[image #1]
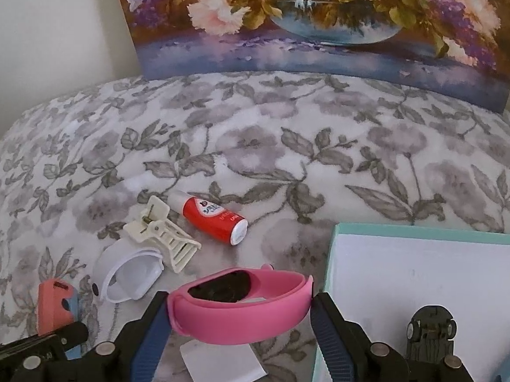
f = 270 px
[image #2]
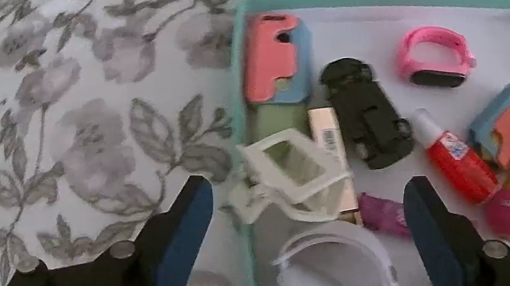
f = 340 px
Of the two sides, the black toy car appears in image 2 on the right.
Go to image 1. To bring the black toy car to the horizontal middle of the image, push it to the left.
